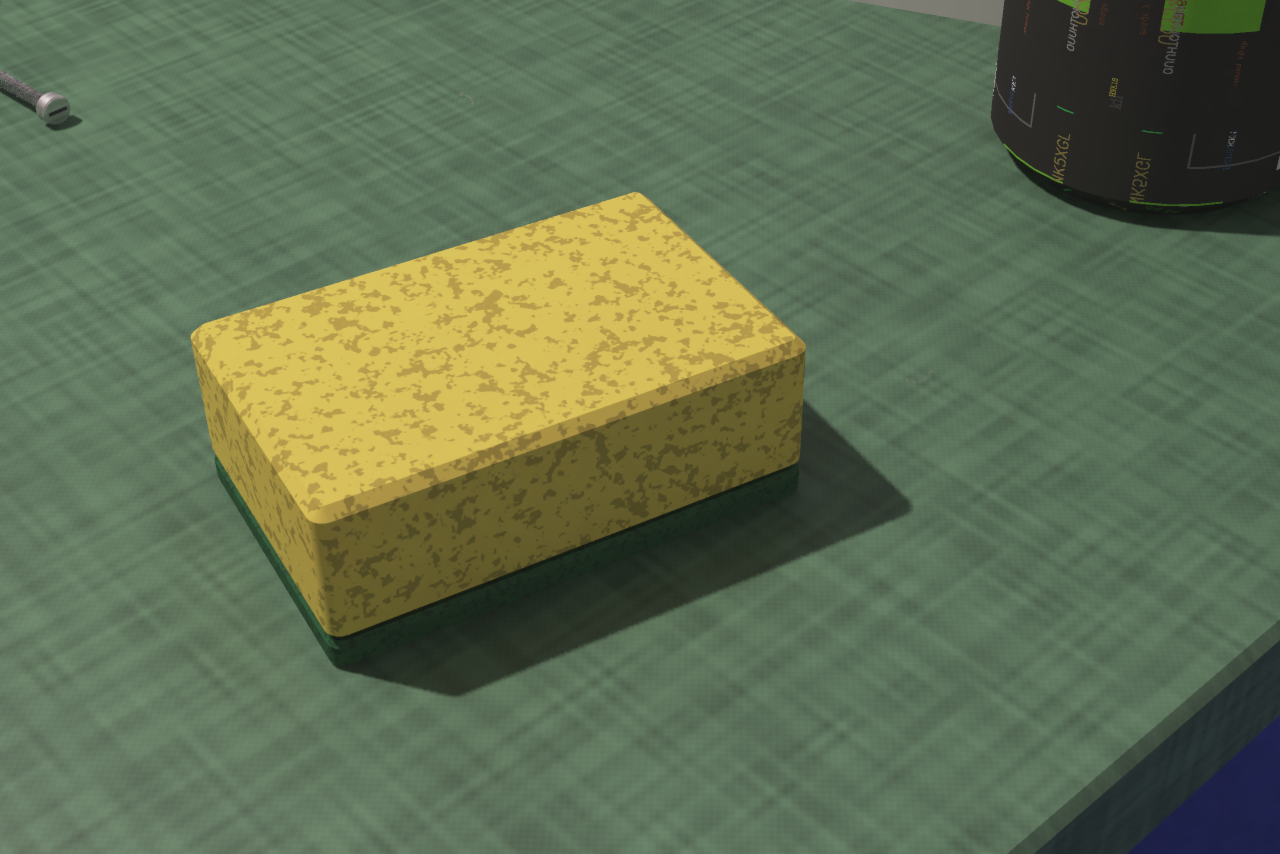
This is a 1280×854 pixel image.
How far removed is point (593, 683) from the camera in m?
0.317

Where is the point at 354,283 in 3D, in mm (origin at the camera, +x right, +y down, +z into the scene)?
(-53, -27, 349)

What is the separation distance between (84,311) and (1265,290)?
0.255 metres

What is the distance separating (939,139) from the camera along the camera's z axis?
45.8 cm

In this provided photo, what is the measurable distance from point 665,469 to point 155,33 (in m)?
0.247

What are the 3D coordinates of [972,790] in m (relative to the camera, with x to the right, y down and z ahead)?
(0.053, 0.058, 0.298)

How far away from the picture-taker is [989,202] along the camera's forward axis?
43.5 cm

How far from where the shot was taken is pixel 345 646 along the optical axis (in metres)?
0.317

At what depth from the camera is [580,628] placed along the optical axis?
328 mm

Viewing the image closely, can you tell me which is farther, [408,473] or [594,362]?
[594,362]

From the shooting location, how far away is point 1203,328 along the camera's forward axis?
1.297 ft

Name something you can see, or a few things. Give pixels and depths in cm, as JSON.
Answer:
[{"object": "sponge", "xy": [497, 419], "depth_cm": 31.7}]

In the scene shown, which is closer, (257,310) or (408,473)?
(408,473)

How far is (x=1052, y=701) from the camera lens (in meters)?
0.313

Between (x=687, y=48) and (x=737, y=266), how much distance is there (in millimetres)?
104

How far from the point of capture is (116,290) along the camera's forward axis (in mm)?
410

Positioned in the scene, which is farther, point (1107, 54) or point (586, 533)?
point (1107, 54)

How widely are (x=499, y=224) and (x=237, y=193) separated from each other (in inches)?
2.52
